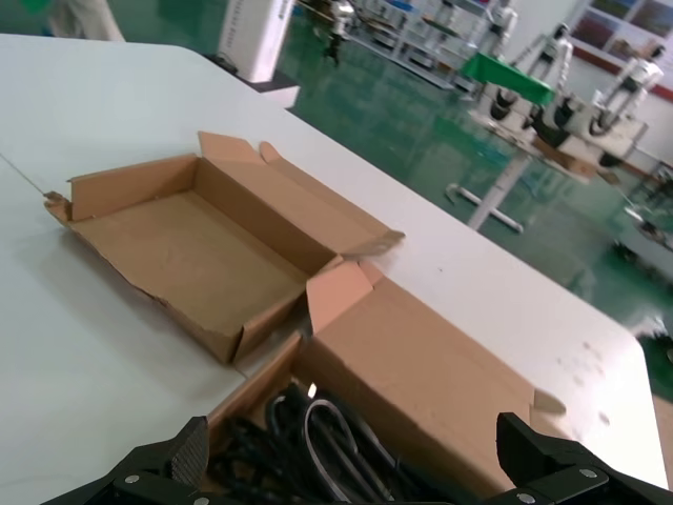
How far back from the lens is the empty box near 179,253?

Roughly 46 centimeters.

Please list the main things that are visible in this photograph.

The photograph shows two open cardboard boxes, one of them holding cables, on a table, with black gripper fingers in the foreground and robotic equipment in the background.

need distance the point at 398,124 to the empty box near 179,253

Roughly 342 centimeters.

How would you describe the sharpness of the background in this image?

The background appears somewhat blurred and lacks fine detail.

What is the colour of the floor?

The floor is green.

